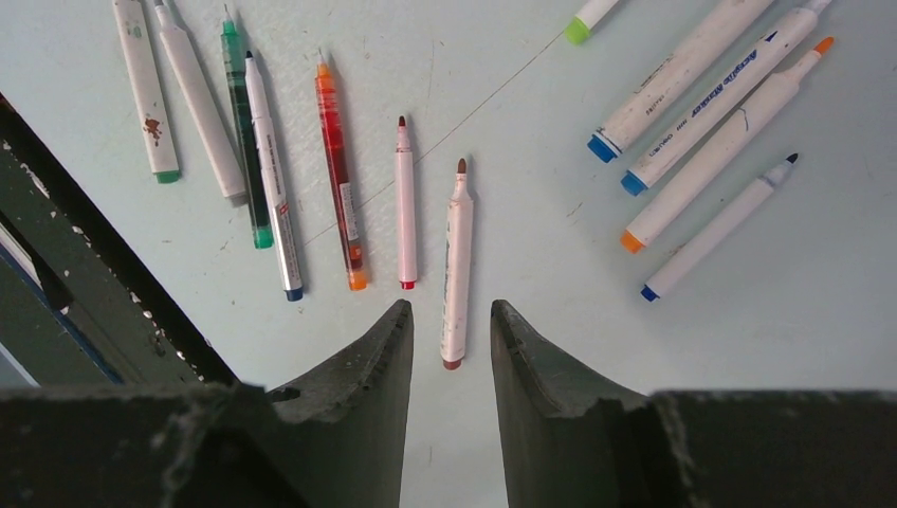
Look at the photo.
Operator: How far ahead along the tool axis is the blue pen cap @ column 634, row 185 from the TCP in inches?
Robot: 2.9
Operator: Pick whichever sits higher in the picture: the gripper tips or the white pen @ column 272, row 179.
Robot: the white pen @ column 272, row 179
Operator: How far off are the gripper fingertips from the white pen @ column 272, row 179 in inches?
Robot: 5.5
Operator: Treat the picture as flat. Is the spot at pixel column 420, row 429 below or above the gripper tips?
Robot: below
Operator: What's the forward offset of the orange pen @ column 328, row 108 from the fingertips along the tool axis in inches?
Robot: 4.6
